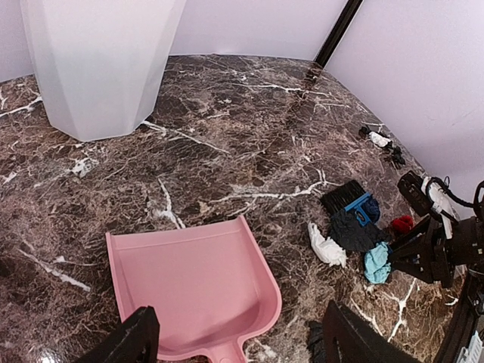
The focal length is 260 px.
which one's farther from the fingertips, the handle near 229,352 or the white scrap near 327,249? white scrap
In the image, does the handle near 229,352 appear up or down from the pink dustpan near 206,279? down
Pretend the robot grabs the white scrap near 327,249 and brings it to the pink dustpan near 206,279. Does the gripper carry it left or right in the frame? left
